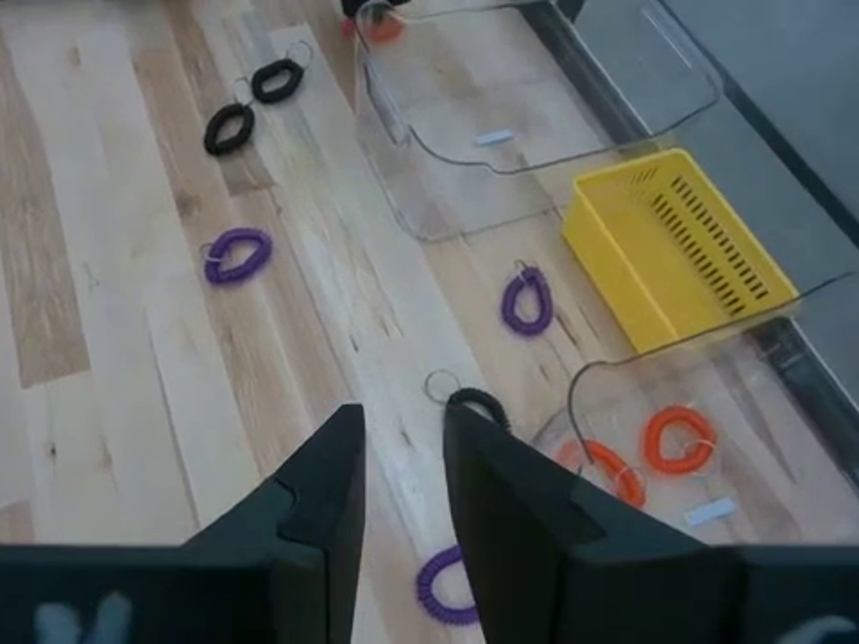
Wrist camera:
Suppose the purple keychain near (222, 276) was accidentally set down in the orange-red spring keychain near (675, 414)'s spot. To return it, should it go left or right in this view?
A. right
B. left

B.

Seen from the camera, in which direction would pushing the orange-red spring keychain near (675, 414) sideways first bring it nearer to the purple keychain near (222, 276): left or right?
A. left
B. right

A.

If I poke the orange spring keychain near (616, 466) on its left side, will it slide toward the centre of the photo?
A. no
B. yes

A.

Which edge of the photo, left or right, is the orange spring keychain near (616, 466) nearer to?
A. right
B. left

A.

